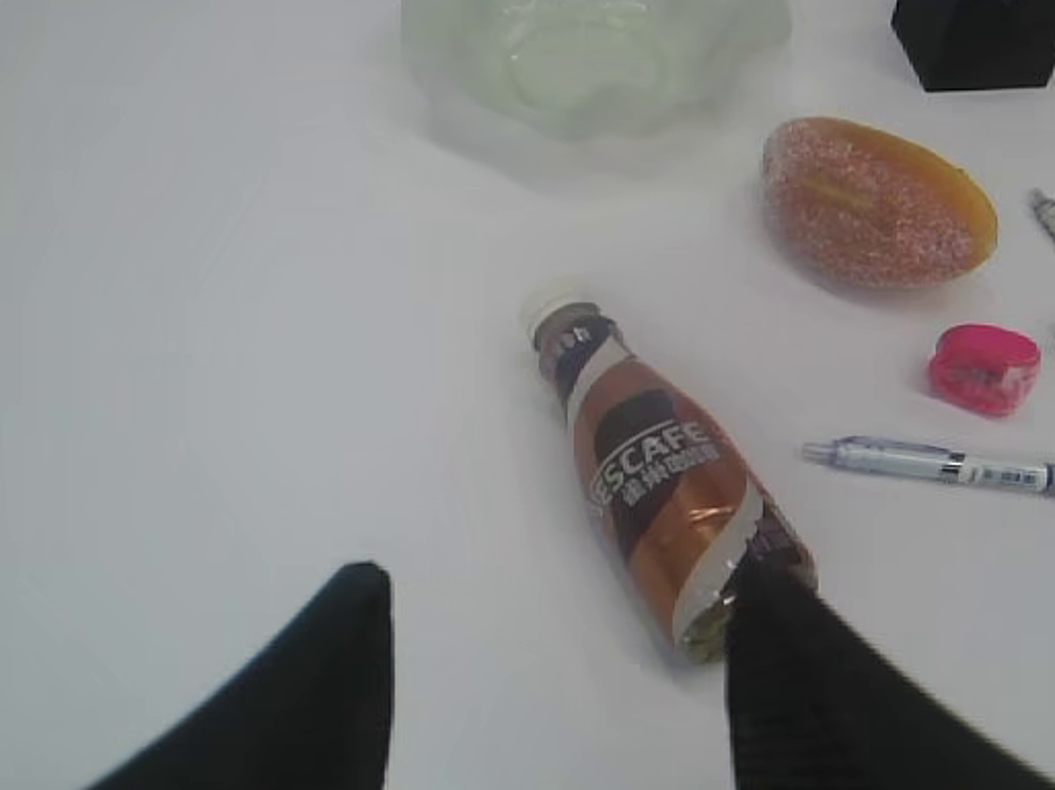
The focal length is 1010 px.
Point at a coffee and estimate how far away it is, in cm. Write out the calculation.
Location: (655, 482)
Opposite edges: (593, 510), (716, 424)
Apparent span = √((716 − 593)² + (510 − 424)²) = 150 px
Real span ≈ 5.4 cm
Depth = focal length × real span ÷ apparent span = 1010 × 5.4 ÷ 150 = 36.4 cm
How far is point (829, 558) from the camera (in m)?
0.39
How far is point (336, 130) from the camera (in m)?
0.55
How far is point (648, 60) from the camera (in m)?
0.59
